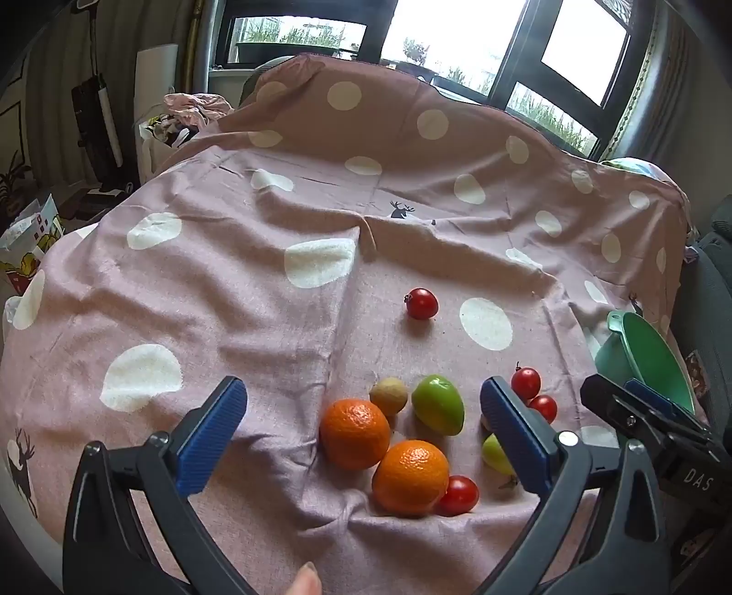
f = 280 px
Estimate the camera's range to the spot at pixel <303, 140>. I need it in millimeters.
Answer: 463
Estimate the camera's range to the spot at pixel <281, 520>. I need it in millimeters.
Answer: 109
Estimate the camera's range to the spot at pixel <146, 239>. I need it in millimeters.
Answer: 223
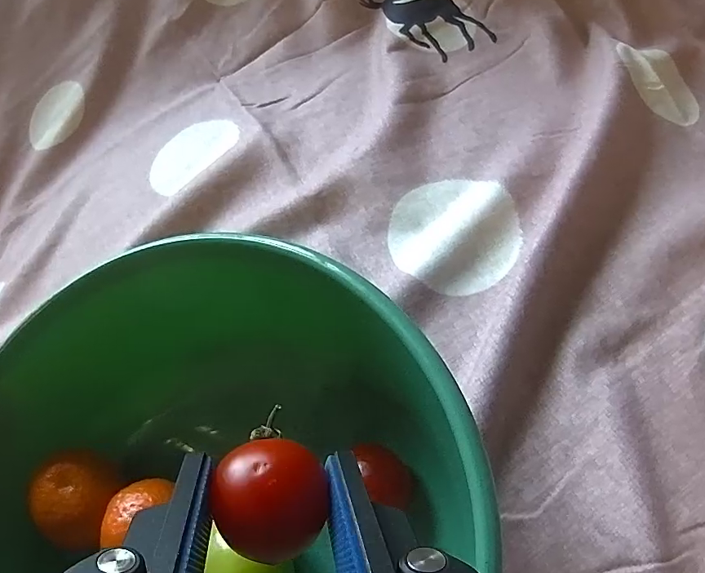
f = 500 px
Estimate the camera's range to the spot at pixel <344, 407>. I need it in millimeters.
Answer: 178
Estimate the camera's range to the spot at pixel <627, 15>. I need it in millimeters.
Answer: 310
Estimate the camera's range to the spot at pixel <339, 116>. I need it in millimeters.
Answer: 302
